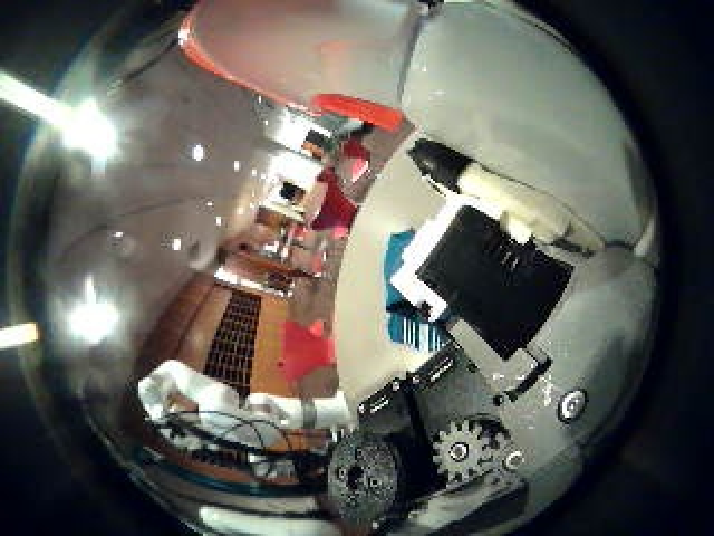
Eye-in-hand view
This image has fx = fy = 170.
Input: Which sits further from the lens, the surface at (213, 264) or the surface at (398, 157)? Reply in plain English.
Output: When the surface at (398, 157) and the surface at (213, 264) are compared by camera distance, the farther is the surface at (213, 264).
Input: So how far is the surface at (391, 224) from the surface at (309, 170)? Reply in plain English.
Output: The segment joining the surface at (391, 224) and the surface at (309, 170) has a length of 5.15 m.
Input: Which of these two is further from the camera: the surface at (309, 170), the surface at (248, 385)? Reply in plain English.
Output: Given the surface at (309, 170) and the surface at (248, 385), the farther one from the lens is the surface at (309, 170).
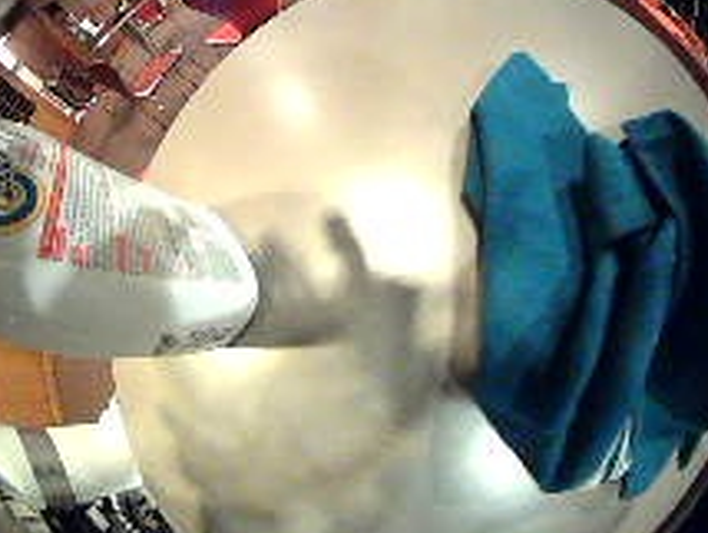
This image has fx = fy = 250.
Input: Which sits further from the lens, the surface at (507, 385) or the surface at (114, 190)? Reply in plain English.
Output: When the surface at (114, 190) and the surface at (507, 385) are compared by camera distance, the farther is the surface at (507, 385).
Input: So how far is the surface at (236, 124) from the surface at (216, 319)? Reply in plain English.
Output: The segment joining the surface at (236, 124) and the surface at (216, 319) has a length of 0.18 m.
Input: Which of these two is further from the camera: the surface at (216, 319), the surface at (345, 110)? Reply in plain English.
Output: Given the surface at (216, 319) and the surface at (345, 110), the farther one from the lens is the surface at (345, 110).
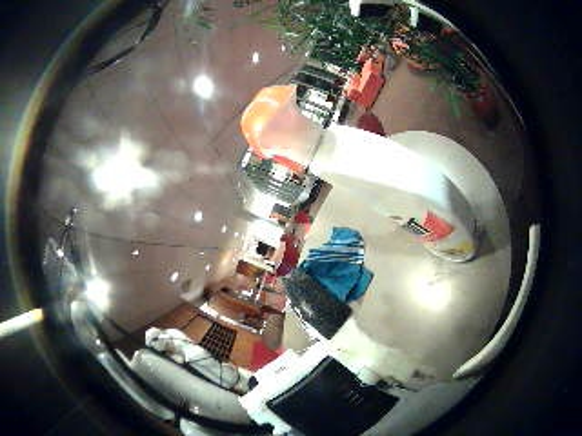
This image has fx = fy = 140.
Input: Which sits further from the lens, the surface at (204, 327) or the surface at (180, 211)? Reply in plain English.
Output: When the surface at (180, 211) and the surface at (204, 327) are compared by camera distance, the farther is the surface at (204, 327).
Input: So how far is the surface at (362, 300) from the surface at (231, 206)? Reply in plain English.
Output: The segment joining the surface at (362, 300) and the surface at (231, 206) has a length of 4.79 m.
Input: Which of these two is further from the camera: the surface at (260, 215), the surface at (362, 300)? Reply in plain English.
Output: Given the surface at (260, 215) and the surface at (362, 300), the farther one from the lens is the surface at (260, 215).
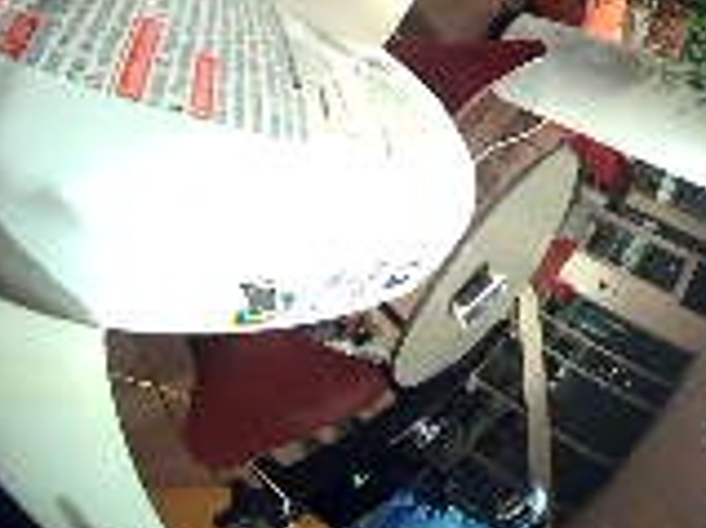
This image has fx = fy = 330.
Input: Which sits further from the lens, the surface at (512, 352) or the surface at (592, 90)? Reply in plain English.
Output: When the surface at (592, 90) and the surface at (512, 352) are compared by camera distance, the farther is the surface at (512, 352).
Input: So how far is the surface at (517, 357) from the surface at (579, 82)? Reply in plain English.
Output: The segment joining the surface at (517, 357) and the surface at (579, 82) has a length of 5.31 m.
Input: Which of these two is further from the camera: the surface at (681, 312), the surface at (517, 357)? Reply in plain English.
Output: Given the surface at (681, 312) and the surface at (517, 357), the farther one from the lens is the surface at (517, 357).
